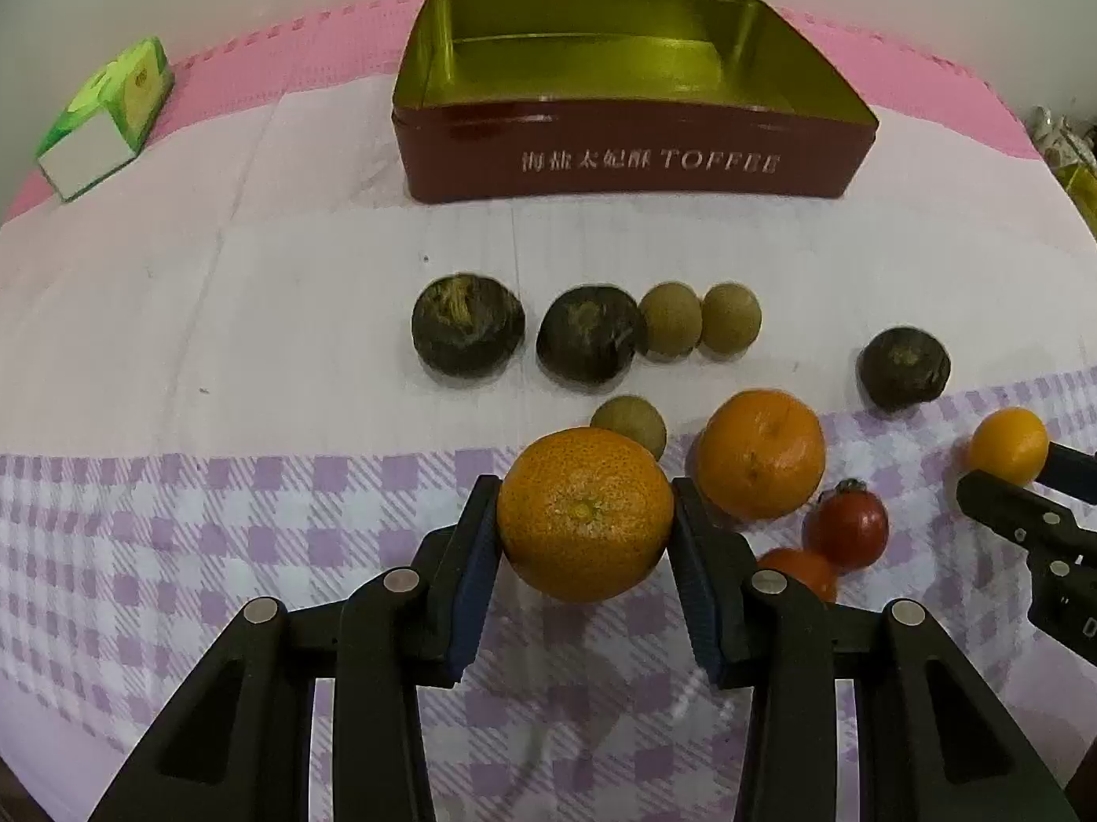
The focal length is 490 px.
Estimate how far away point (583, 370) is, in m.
0.16
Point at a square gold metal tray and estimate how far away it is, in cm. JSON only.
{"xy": [556, 84], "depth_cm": 26.3}
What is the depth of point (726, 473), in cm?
13.6
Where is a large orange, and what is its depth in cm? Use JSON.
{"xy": [582, 498], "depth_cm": 9.9}
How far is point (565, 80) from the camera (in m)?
0.27
